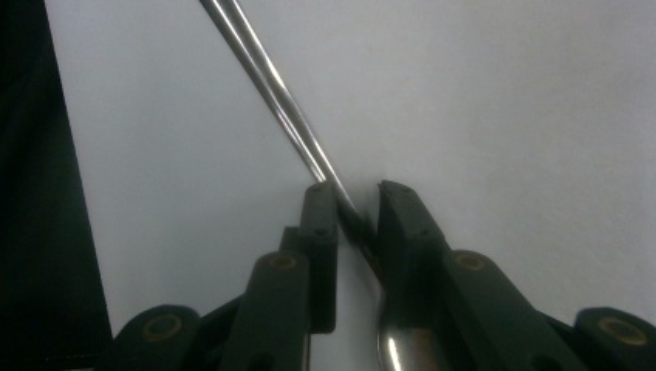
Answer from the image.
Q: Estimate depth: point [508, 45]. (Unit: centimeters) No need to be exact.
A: roughly 11 cm
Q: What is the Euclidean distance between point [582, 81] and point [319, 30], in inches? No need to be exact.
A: roughly 3 in
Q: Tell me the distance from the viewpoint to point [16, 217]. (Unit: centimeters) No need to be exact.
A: roughly 16 cm
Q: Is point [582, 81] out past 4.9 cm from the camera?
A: yes
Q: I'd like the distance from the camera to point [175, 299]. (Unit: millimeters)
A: roughly 114 mm
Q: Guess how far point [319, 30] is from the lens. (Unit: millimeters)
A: roughly 107 mm
